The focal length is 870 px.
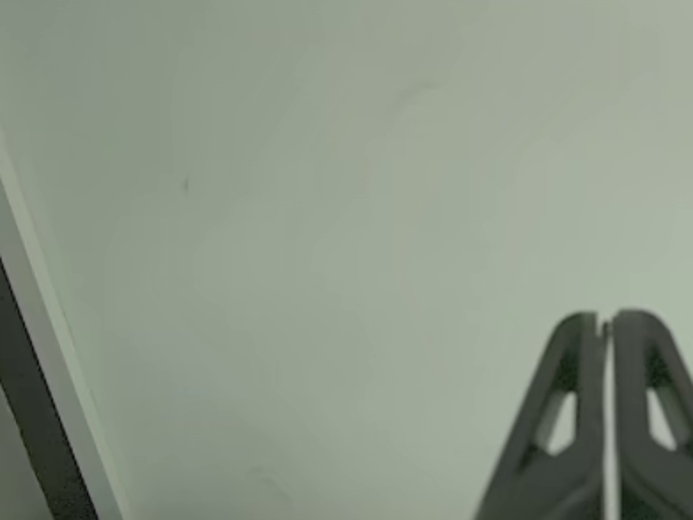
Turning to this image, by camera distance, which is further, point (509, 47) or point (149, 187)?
point (149, 187)

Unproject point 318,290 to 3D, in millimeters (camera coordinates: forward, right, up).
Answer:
(698, -19, -23)

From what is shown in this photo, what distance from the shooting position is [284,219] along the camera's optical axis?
67.6 cm

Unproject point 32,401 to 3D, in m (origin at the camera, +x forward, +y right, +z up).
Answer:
(0.807, -0.252, -0.119)

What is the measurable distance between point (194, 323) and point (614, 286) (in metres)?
0.33

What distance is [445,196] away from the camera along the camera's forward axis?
2.074 ft

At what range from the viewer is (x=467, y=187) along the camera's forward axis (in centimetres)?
62.5

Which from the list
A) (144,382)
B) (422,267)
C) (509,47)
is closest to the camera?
(509,47)

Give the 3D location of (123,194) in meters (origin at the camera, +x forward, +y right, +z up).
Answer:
(0.700, -0.157, 0.048)

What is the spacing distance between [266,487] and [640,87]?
48.3 centimetres

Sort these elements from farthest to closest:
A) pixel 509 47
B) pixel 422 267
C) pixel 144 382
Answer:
pixel 144 382, pixel 422 267, pixel 509 47

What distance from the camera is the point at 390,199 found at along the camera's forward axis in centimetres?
64.5

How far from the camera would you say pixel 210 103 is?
0.65 meters

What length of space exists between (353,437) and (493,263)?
21.1 cm

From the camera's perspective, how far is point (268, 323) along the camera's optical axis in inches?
28.49

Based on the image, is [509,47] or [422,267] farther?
[422,267]

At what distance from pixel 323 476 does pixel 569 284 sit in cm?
29.2

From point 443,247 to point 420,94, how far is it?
0.12 metres

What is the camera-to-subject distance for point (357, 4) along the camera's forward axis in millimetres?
585

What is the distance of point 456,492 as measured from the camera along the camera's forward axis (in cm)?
76.3

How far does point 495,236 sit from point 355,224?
0.340 ft

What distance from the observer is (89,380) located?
31.31 inches
